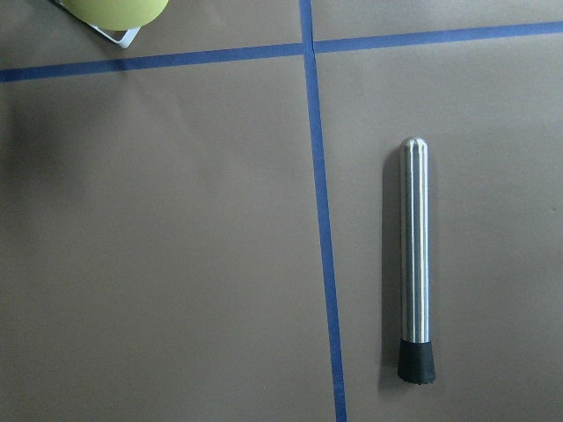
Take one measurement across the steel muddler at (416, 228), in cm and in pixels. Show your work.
True size: about 20.8 cm
Opposite edges: (416, 137), (416, 383)
Apparent size = 383 - 137 = 246 px
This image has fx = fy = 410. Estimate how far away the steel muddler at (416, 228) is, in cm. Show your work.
Distance = focal length * true size / apparent size = 410 * 20.8 / 246 = 34.7 cm
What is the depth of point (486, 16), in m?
0.348
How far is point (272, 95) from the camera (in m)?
0.346
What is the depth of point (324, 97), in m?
0.348
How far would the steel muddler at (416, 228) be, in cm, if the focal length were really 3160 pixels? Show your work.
Distance = focal length * true size / apparent size = 3160 * 20.8 / 246 = 267.2 cm
